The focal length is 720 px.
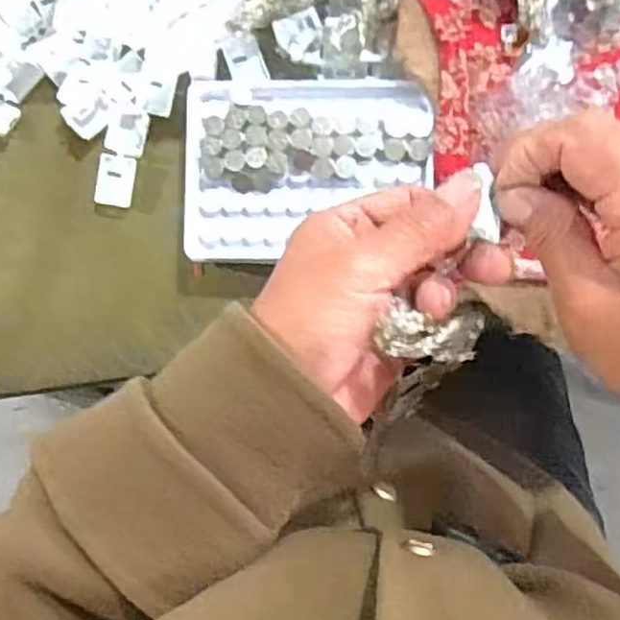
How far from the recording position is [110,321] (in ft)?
1.338

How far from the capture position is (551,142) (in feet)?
0.848

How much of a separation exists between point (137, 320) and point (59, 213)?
0.246 ft

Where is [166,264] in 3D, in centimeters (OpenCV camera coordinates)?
(-8.2, -2.4, 41.1)

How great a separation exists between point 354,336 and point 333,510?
16.1cm

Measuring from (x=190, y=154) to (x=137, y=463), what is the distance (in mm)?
197

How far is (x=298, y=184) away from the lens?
1.269ft

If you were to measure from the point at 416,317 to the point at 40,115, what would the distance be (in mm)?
273

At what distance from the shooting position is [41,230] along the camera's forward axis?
0.412m

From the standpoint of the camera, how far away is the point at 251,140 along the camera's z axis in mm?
385

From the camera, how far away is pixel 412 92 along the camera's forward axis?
38.8cm

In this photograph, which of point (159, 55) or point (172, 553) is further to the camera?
point (159, 55)

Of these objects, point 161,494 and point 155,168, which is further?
point 155,168

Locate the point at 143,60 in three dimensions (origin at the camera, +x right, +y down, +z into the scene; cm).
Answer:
(-9.3, -13.6, 41.2)

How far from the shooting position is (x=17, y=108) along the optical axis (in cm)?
41.6

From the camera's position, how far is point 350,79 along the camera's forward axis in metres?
0.405

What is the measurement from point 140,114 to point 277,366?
21.9cm

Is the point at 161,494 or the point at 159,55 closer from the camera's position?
the point at 161,494

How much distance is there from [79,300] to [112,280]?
2.2 centimetres

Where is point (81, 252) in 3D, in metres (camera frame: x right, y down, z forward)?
(-0.131, -0.031, 0.411)

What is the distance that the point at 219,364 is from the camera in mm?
257
